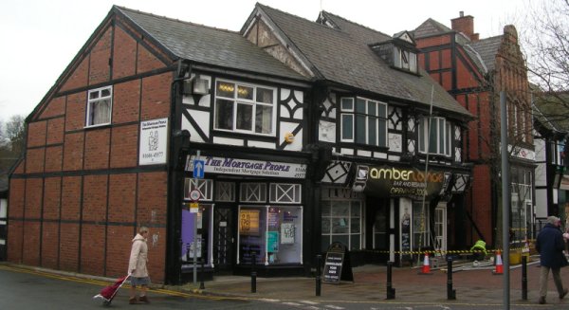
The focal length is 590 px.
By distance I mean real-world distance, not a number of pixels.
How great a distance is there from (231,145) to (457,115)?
38.4 feet

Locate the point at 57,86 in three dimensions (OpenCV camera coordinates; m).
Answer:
(-8.07, -2.43, 21.09)

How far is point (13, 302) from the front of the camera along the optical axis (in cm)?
1249

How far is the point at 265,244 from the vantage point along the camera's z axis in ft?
59.2

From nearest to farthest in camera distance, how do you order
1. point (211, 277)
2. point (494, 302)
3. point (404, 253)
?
point (494, 302) → point (211, 277) → point (404, 253)

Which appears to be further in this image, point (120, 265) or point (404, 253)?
point (404, 253)

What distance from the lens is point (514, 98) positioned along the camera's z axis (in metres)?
25.1

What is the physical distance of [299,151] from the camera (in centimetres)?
1842

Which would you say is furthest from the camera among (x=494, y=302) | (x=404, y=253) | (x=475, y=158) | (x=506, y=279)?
(x=475, y=158)

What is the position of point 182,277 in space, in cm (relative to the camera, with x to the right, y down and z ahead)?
(-274, 329, 1596)

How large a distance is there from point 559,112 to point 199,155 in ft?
34.2

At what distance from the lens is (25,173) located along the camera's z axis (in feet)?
73.5

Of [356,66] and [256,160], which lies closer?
[256,160]

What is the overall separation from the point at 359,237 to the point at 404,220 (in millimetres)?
1784

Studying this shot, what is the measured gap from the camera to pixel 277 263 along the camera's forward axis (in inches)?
715

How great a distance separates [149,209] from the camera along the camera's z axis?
16641 millimetres

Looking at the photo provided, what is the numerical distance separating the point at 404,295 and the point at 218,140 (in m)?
6.63

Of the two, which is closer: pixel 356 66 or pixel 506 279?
pixel 506 279

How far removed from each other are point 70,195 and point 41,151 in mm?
2945

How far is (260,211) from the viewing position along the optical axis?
719 inches

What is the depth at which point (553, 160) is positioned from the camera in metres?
34.5

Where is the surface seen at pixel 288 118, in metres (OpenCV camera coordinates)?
(0.13, -1.12, 18.45)

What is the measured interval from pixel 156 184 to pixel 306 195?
474 centimetres
